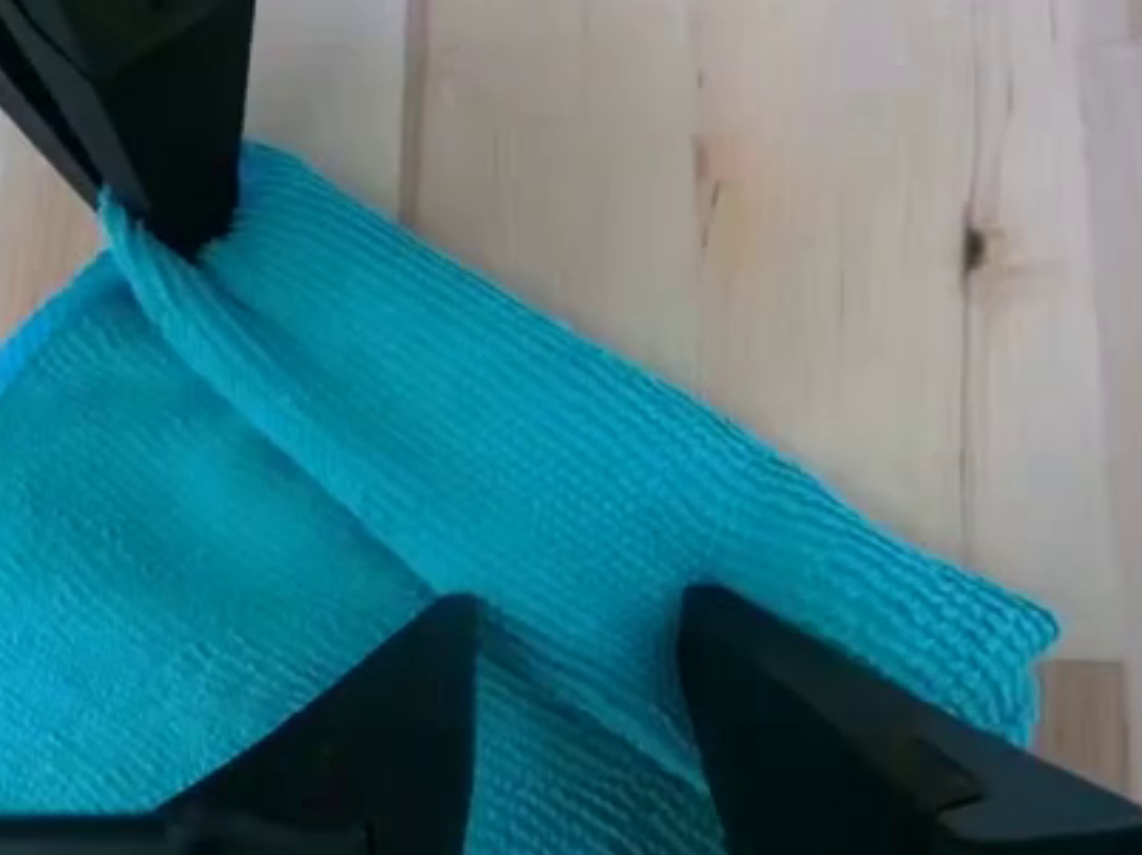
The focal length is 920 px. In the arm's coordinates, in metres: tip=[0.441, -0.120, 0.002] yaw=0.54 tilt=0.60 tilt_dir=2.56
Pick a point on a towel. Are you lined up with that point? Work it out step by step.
Towel: at (575, 649)
Where the gripper would land if lowered vertically: (575, 633)
Gap right in the picture ≈ 0.000 m
Gap up in the picture ≈ -0.001 m
Picture right, in the arm's axes = (cos(yaw), sin(yaw)) = (cos(0.54), sin(0.54)) = (0.858, 0.514)
Picture up, in the arm's axes = (-sin(yaw), cos(yaw)) = (-0.514, 0.858)
Move = gap right · picture right + gap up · picture up = 0.000 · (0.858, 0.514) + (-0.001) · (-0.514, 0.858) = (0.001, -0.001) m
Target = tip + move = (0.441, -0.120) + (0.001, -0.001) = (0.442, -0.121) m
Length of the move = √(0.001² + (-0.001)²) = 0.001 m
Lined up (within 0.02 m)? 0.001 < 0.02, so yes
